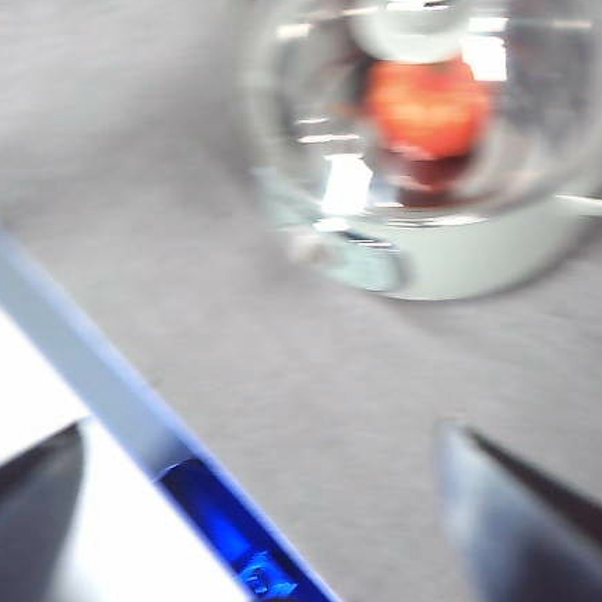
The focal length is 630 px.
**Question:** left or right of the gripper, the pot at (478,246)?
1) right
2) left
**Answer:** 1) right

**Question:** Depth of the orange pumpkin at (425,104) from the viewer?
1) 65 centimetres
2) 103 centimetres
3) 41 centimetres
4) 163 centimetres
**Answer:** 3) 41 centimetres

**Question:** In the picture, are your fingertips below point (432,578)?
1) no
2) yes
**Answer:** 1) no

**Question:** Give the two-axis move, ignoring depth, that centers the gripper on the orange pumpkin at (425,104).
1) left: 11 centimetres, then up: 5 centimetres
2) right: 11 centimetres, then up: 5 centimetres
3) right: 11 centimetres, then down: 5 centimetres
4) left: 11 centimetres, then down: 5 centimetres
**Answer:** 2) right: 11 centimetres, then up: 5 centimetres

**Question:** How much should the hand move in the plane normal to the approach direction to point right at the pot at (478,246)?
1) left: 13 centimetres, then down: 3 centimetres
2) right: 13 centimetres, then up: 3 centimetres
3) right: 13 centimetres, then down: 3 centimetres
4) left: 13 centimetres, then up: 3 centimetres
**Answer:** 3) right: 13 centimetres, then down: 3 centimetres

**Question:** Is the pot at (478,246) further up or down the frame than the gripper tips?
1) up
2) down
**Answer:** 1) up

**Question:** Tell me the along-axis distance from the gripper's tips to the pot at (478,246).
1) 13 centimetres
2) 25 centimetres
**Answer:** 2) 25 centimetres

